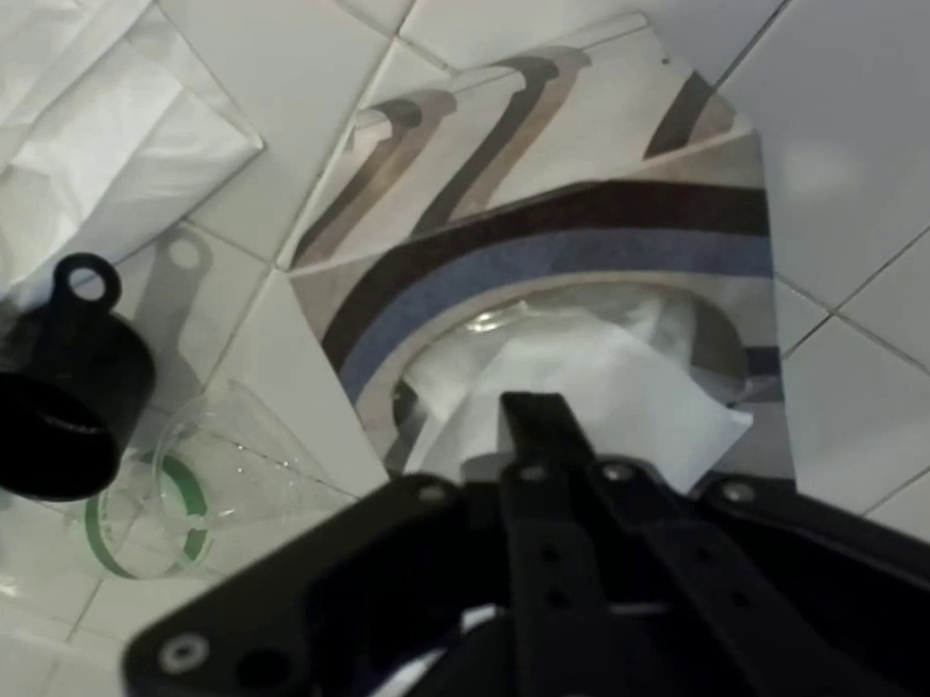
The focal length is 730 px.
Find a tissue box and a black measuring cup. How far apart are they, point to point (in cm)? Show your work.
Tissue box: pixel (549, 176), depth ≈ 16.9 cm
Black measuring cup: pixel (39, 415), depth ≈ 36.8 cm
Offset across the image ≈ 22.8 cm
Depth offset = 36.8 - 16.9 = 19.9 cm
Total distance = sqrt(offset across the image^2 + depth offset^2) = sqrt(22.8^2 + 19.9^2) = 30.3 cm
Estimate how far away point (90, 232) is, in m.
0.30
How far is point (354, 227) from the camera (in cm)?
18.6
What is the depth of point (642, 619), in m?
0.10
